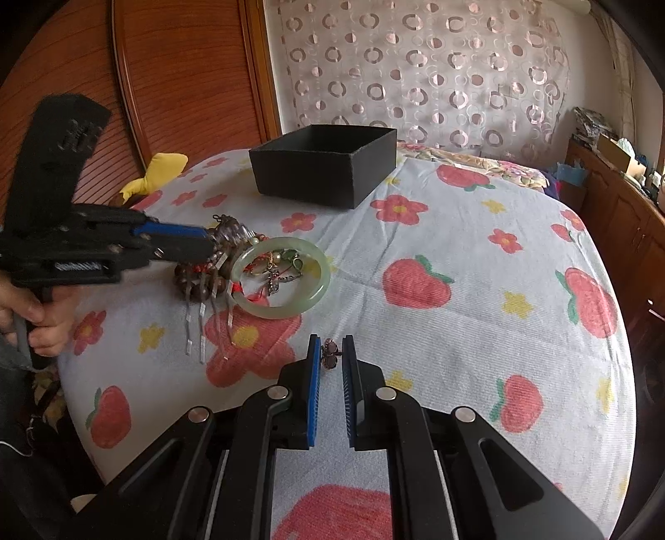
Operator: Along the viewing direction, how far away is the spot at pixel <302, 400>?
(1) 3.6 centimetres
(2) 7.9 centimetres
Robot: 2
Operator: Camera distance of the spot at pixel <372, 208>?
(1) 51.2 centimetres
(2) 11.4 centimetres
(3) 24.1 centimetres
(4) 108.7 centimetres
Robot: 3
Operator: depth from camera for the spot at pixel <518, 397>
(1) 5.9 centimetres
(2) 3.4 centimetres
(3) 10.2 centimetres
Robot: 3
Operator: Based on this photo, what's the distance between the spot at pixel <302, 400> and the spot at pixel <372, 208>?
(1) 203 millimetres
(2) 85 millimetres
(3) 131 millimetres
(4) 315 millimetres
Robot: 1
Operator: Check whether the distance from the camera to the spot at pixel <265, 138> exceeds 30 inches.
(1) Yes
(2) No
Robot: 1
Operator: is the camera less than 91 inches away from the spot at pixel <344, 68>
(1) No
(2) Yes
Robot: 2
